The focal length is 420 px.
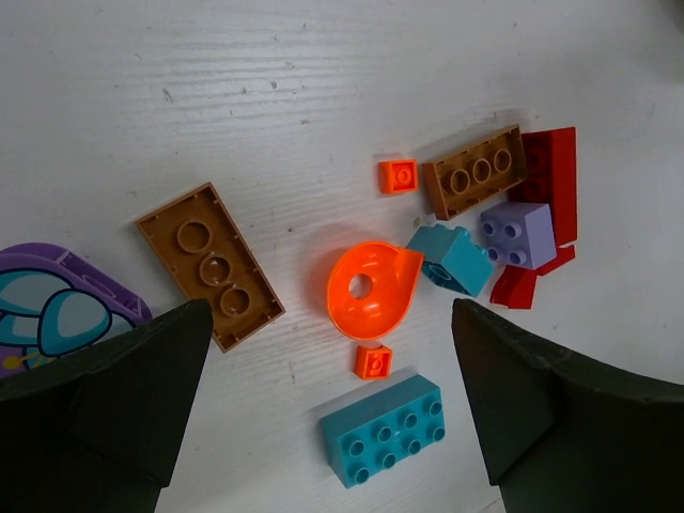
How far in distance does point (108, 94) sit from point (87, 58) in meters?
0.013

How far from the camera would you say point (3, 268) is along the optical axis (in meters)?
0.121

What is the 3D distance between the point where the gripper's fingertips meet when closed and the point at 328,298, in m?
0.039

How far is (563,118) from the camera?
26.3 cm

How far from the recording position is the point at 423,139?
217 mm

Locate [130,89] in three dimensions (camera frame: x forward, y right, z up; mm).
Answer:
(155, -80, 65)

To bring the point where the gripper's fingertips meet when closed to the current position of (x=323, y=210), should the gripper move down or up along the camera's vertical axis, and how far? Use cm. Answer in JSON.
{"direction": "up", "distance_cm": 4.1}

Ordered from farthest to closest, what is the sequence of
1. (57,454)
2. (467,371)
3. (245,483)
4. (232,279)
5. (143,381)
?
(245,483), (232,279), (467,371), (143,381), (57,454)

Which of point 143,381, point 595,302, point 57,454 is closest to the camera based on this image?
point 57,454

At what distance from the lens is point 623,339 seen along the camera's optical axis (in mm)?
335

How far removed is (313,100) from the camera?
0.615 feet

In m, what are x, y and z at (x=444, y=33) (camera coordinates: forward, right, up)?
(0.213, 0.051, 0.118)

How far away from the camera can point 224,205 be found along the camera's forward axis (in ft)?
0.581

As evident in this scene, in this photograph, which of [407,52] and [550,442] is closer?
[550,442]

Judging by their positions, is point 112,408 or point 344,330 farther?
point 344,330

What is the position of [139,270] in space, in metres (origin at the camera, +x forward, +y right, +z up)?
(0.165, -0.082, -0.003)

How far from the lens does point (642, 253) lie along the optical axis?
328mm

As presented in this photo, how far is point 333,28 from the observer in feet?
0.612

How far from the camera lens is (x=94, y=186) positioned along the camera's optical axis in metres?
0.154

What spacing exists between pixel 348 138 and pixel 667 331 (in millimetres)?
350

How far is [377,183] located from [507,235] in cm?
7.8

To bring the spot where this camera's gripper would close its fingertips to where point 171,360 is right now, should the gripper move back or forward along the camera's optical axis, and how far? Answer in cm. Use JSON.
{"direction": "back", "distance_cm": 3.4}

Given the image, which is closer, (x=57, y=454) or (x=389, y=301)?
(x=57, y=454)

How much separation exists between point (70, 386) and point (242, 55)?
0.144 metres

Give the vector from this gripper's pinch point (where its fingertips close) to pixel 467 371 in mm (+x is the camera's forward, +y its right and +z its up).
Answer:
(-19, 44, -18)

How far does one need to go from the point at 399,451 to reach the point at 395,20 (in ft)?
0.707

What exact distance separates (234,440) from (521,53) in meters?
0.259
